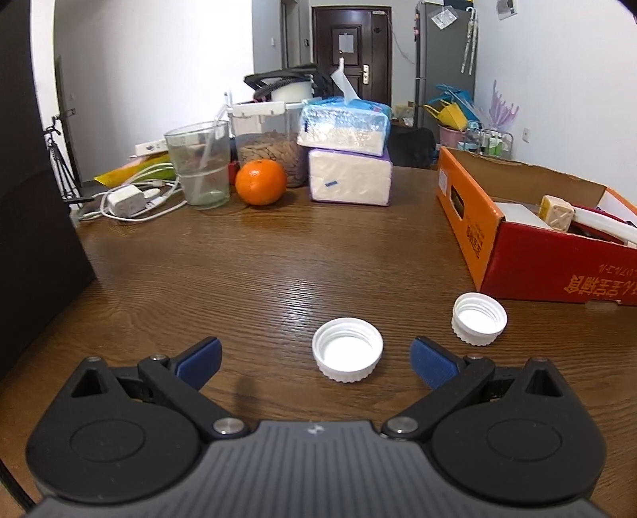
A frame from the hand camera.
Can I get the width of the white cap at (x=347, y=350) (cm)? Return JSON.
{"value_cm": 4.1}
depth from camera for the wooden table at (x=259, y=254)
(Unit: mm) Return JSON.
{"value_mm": 279}
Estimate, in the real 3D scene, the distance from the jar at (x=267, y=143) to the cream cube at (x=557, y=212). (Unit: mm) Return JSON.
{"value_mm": 409}
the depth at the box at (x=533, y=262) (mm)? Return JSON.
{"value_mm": 187}
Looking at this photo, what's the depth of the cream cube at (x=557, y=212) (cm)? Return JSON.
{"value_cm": 29.5}
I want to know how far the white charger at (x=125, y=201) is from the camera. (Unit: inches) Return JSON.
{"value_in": 13.9}
